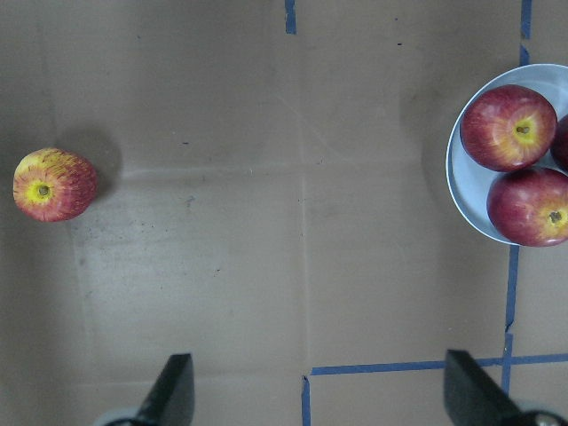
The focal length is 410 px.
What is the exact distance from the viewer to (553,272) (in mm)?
458

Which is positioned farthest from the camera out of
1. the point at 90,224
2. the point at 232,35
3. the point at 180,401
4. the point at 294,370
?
the point at 294,370

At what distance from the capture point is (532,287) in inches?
18.19

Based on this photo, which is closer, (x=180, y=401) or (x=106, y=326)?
(x=180, y=401)

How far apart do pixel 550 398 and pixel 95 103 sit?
2.016 feet

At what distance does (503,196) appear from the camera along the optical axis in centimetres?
39.9

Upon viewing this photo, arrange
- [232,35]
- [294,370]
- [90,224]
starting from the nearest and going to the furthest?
[232,35]
[90,224]
[294,370]

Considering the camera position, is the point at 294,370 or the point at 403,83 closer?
the point at 403,83

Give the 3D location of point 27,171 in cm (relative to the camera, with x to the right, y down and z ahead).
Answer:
(-23.3, -3.9, 37.3)

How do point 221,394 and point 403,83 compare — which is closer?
point 403,83

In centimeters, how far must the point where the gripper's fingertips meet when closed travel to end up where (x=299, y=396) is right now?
36.2

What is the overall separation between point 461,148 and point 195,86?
0.919ft

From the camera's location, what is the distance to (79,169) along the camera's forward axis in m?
0.394

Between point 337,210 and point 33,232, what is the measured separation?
1.090 ft

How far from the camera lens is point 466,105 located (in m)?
0.423

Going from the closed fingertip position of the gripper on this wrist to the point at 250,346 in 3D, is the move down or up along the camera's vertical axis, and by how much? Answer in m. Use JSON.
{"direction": "down", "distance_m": 0.094}

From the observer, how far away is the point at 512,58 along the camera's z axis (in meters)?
0.416

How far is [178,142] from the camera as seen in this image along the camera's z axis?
43.0cm

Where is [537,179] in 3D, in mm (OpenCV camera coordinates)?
(236, -32, 384)

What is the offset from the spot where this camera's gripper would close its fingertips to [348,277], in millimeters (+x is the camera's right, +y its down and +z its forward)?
(58, 12, 299)

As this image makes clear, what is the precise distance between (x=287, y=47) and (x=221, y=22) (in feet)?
0.230

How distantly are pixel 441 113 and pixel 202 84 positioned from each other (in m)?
0.247

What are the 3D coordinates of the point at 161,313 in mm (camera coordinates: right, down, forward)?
(-140, 112, 466)

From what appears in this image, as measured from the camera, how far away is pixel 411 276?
459 mm

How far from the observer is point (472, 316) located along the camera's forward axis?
0.469 metres

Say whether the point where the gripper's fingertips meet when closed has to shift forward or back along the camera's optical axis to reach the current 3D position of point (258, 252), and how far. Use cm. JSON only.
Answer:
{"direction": "forward", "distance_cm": 29.3}

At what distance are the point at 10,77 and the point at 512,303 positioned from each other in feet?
1.938
